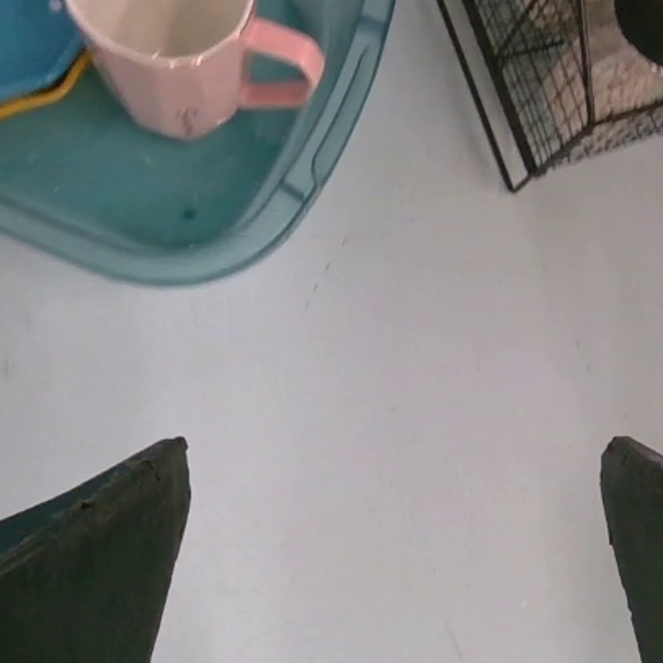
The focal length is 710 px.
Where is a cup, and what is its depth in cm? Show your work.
Location: (173, 26)
Endpoints: (93, 56), (322, 56)
Apparent span = 322 − 93 = 229 px
Actual span ≈ 10.3 cm
Distance from the camera = focal length × actual span ÷ apparent span = 710 × 10.3 ÷ 229 = 31.9 cm
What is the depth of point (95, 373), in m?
0.399
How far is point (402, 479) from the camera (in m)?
0.429
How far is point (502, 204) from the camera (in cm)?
45.5
